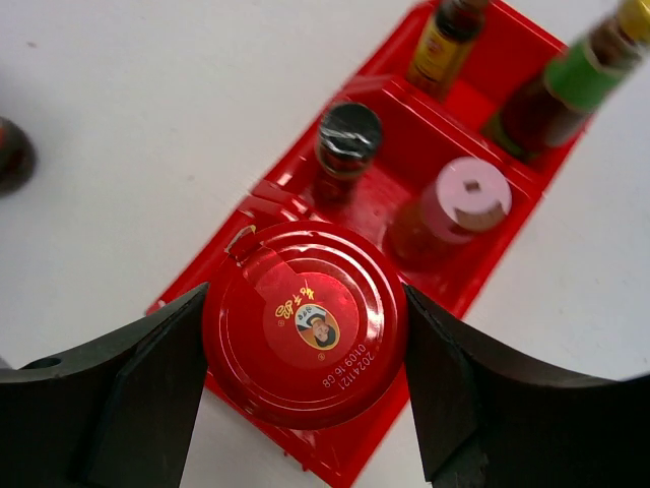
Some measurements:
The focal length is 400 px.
Point x=192, y=116 or the dark-capped bottle seen at x=349, y=129, farther from camera? Point x=192, y=116.
Okay, how far behind the pink-capped bottle seen at x=464, y=195 does point x=388, y=222 sit in centimetres? 10.8 cm.
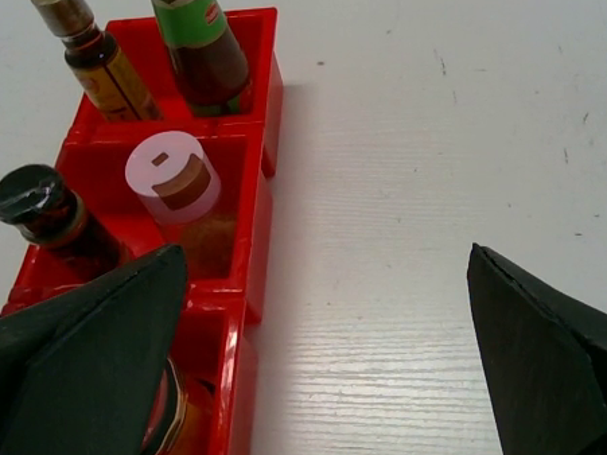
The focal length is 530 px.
Point x=395, y=212 or point x=198, y=237, farther from camera? Point x=395, y=212.
Okay, how far behind the pink-capped bottle seen at x=179, y=193 does point x=556, y=96 sit in centimetres? 12.2 cm.
